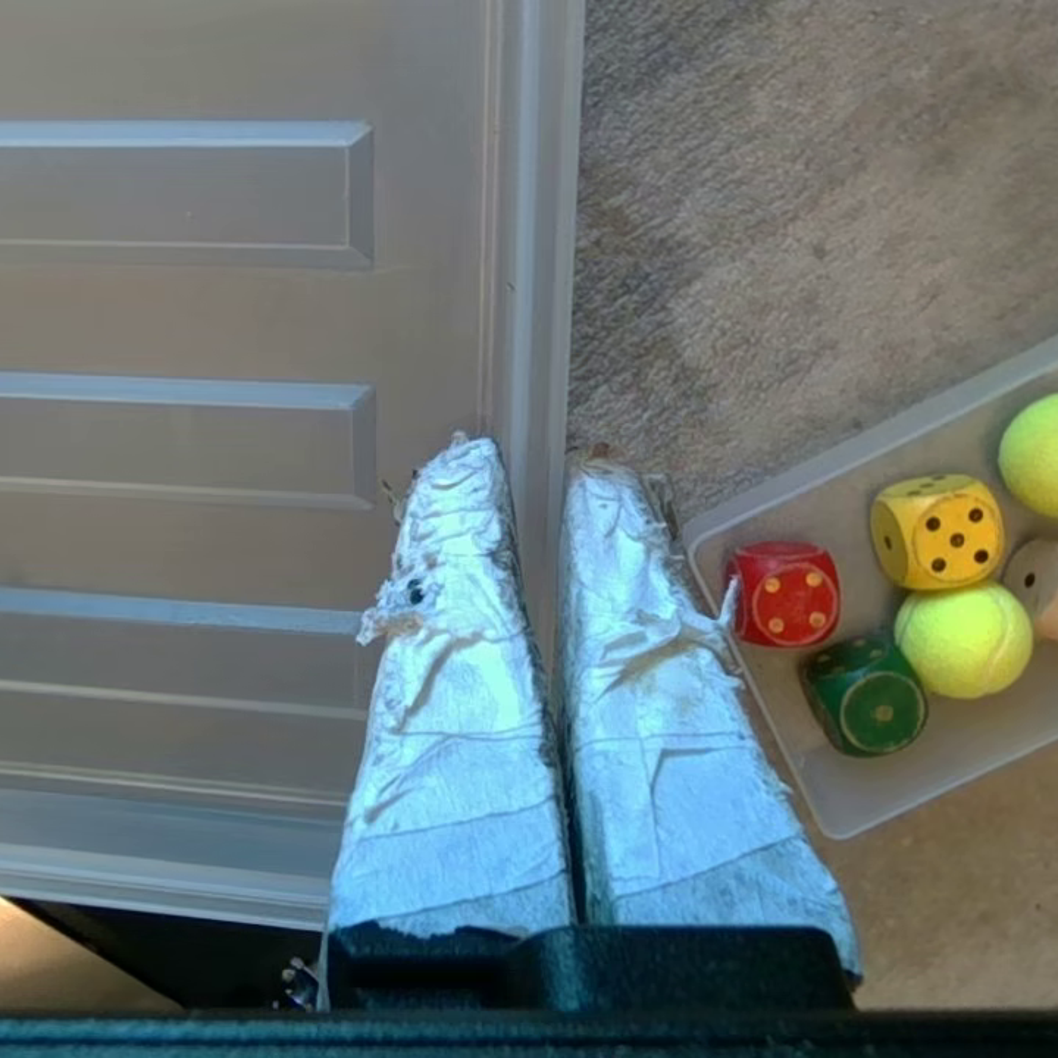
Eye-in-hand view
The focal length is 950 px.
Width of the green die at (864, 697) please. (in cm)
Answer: Around 5.4 cm.
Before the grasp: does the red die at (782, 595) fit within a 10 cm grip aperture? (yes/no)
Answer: Yes.
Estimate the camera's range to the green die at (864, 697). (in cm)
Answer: Around 48.6 cm.
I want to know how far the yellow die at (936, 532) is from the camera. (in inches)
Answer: Around 18.5 in.
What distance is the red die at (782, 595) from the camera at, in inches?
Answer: Around 18.8 in.
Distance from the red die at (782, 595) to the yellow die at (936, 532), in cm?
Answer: Around 8.2 cm.
